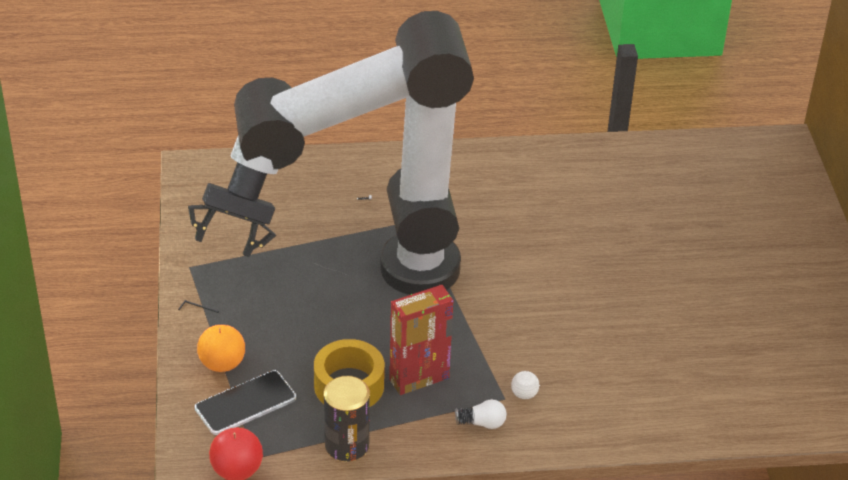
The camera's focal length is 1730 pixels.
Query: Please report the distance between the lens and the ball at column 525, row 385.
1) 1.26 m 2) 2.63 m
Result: 2
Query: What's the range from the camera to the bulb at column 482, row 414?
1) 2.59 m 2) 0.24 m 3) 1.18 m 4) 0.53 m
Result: 1
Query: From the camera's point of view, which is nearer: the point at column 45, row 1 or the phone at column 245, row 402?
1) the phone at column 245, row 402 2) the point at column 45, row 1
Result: 1
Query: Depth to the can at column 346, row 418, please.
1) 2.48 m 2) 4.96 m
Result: 1
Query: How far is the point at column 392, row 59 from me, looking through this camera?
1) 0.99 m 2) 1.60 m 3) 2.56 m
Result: 3
